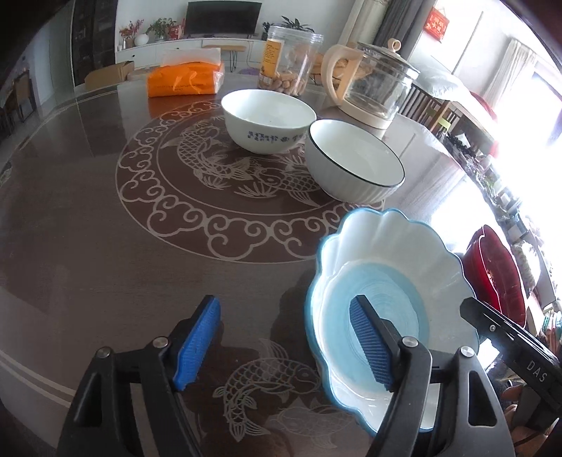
<question>How much distance separates the camera from the orange tissue pack? I need it in inches. Number only. It may not be in the frame, in which case answer "not visible".</question>
<answer>11.3</answer>
<question>Is the snack jar less than 7 inches from the camera? (yes/no)
It may not be in the frame, in which case answer "not visible".</question>
<answer>no</answer>
<question>what is distance of pixel column 274, row 332 to the camera
I need it in inches. Number only.</question>
<answer>5.8</answer>
